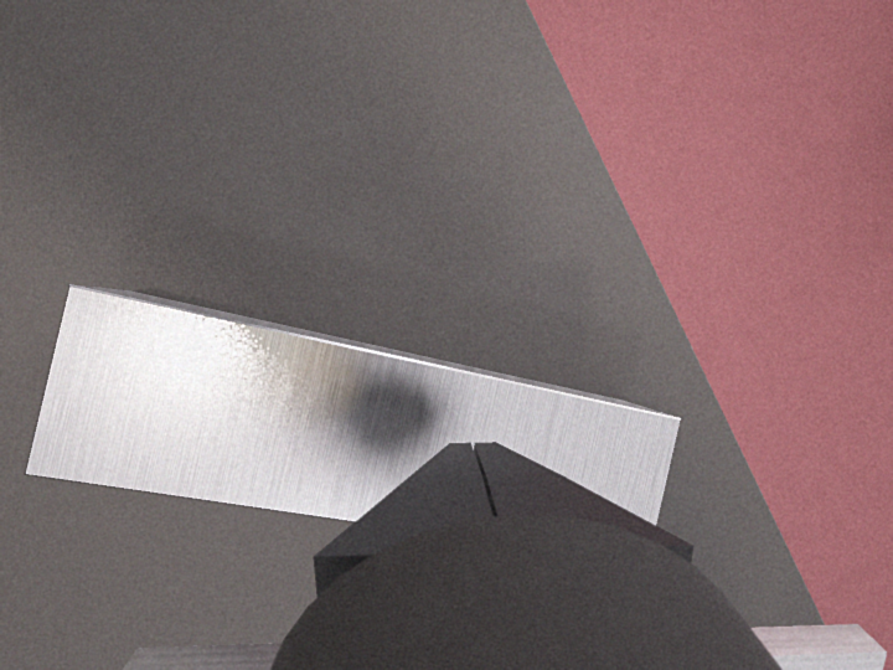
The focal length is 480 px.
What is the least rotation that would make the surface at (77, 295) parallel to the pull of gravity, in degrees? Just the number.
89
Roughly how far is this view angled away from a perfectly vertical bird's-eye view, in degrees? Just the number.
12
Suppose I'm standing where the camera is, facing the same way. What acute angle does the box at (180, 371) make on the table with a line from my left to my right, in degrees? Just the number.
13
